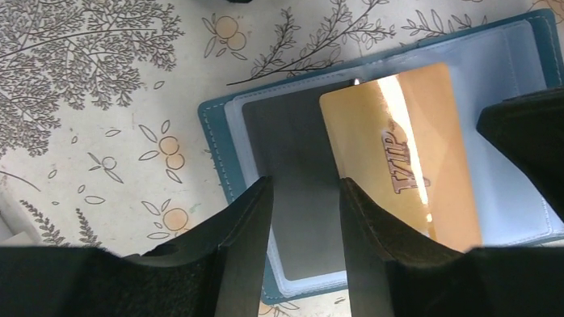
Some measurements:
<question>how far forward must the claw go to be level with the gold VIP card
Reply in plain English.</question>
<answer>17 mm or so.</answer>
<question>whats the distance gripper tips -> the card holder seen at (502, 59)
Reply in plain English.</question>
<answer>Something like 98 mm.</answer>
<question>teleop check: sideways distance from claw to the gold VIP card? Reply in plain English.</question>
<answer>36 mm right, approximately.</answer>
